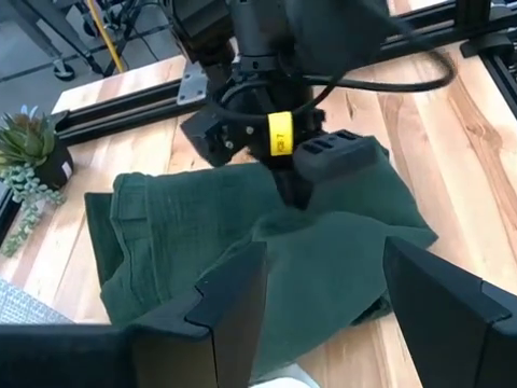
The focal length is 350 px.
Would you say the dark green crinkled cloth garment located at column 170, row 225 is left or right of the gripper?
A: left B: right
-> A
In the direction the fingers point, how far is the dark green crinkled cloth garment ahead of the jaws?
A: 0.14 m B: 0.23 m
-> B
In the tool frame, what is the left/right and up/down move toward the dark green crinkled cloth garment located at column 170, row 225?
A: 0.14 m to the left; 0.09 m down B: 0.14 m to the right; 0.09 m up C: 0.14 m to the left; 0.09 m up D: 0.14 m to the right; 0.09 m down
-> A
